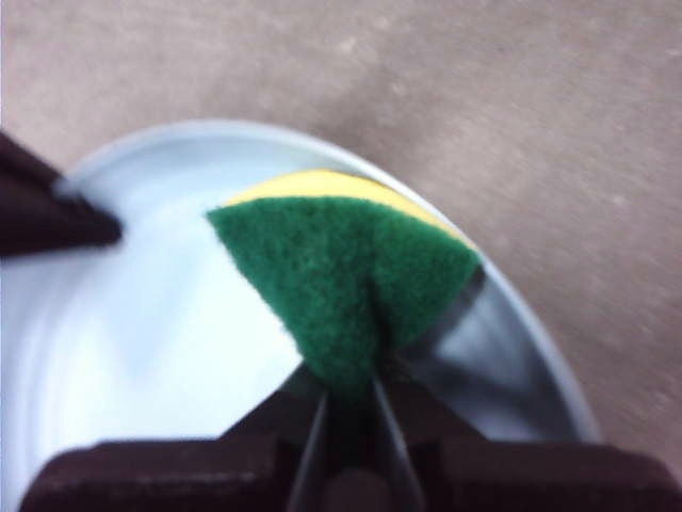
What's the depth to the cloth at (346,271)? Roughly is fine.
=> approximately 10 centimetres
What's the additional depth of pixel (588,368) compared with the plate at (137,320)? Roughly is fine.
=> approximately 8 centimetres
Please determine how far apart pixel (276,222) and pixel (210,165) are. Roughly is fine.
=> approximately 10 centimetres
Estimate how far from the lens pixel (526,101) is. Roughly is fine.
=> approximately 37 centimetres
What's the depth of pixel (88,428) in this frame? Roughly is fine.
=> approximately 21 centimetres
